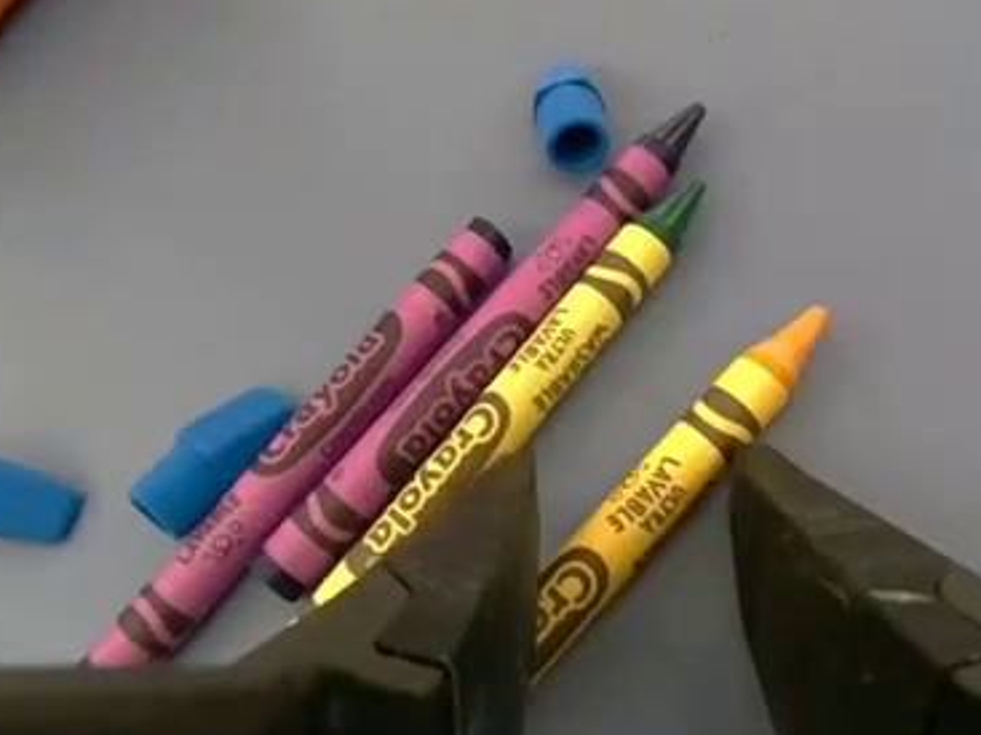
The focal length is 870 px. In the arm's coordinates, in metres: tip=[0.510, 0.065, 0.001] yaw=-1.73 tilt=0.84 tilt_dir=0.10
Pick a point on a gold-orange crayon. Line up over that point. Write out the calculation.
Gold-orange crayon: pixel (680, 461)
Spot straight below the gripper: (645, 497)
Error right in the picture ≈ 0.004 m
Error up in the picture ≈ 0.004 m
Picture right, in the arm's axes = (cos(yaw), sin(yaw)) = (cos(-1.73), sin(-1.73)) = (-0.159, -0.987)
Picture up, in the arm's axes = (-sin(yaw), cos(yaw)) = (0.987, -0.159)
Move = error right · picture right + error up · picture up = 0.004 · (-0.159, -0.987) + 0.004 · (0.987, -0.159) = (0.003, -0.005) m
Target = tip + move = (0.510, 0.065) + (0.003, -0.005) = (0.513, 0.060) m
Length of the move = √(0.003² + (-0.005)²) = 0.006 m
Already lined up (within 0.02 m)? 0.006 < 0.02, so yes
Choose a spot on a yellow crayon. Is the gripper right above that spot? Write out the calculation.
Yellow crayon: pixel (573, 330)
Spot straight below the gripper: (645, 497)
Error right in the picture ≈ -0.009 m
Error up in the picture ≈ 0.023 m
Picture right, in the arm's axes = (cos(yaw), sin(yaw)) = (cos(-1.73), sin(-1.73)) = (-0.159, -0.987)
Picture up, in the arm's axes = (-sin(yaw), cos(yaw)) = (0.987, -0.159)
Move = error right · picture right + error up · picture up = -0.009 · (-0.159, -0.987) + 0.023 · (0.987, -0.159) = (0.024, 0.005) m
Target = tip + move = (0.510, 0.065) + (0.024, 0.005) = (0.534, 0.070) m
Length of the move = √(0.024² + 0.005²) = 0.025 m
Lined up (within 0.02 m)? 0.025 ≥ 0.02, so no
